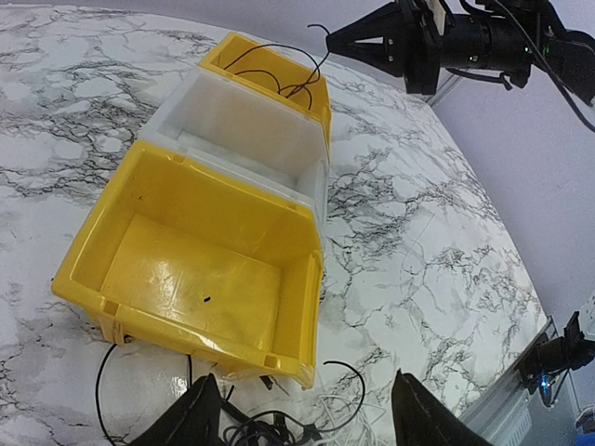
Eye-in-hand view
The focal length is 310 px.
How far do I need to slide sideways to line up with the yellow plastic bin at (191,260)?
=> 9.4 cm left.
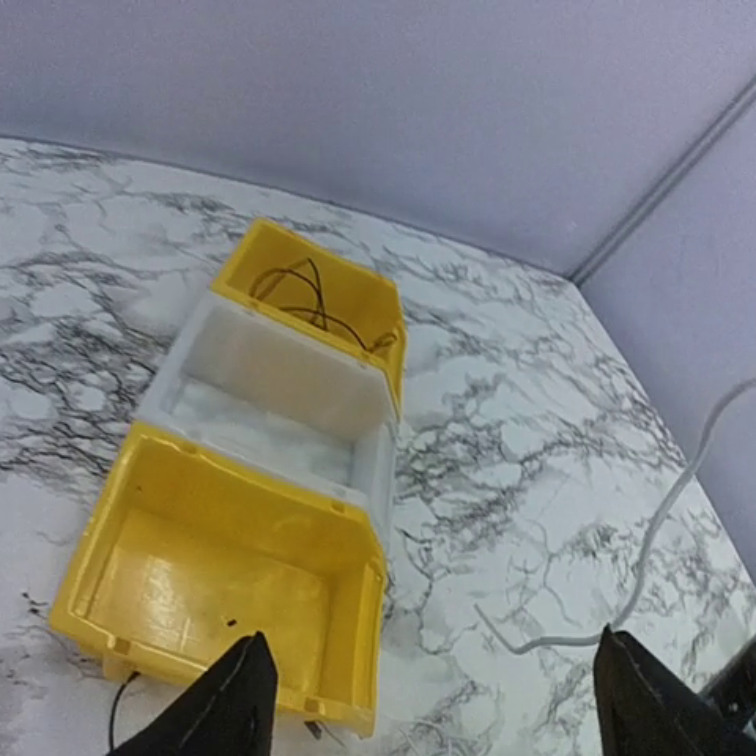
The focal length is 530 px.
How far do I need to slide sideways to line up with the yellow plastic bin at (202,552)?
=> 14.3 cm left.
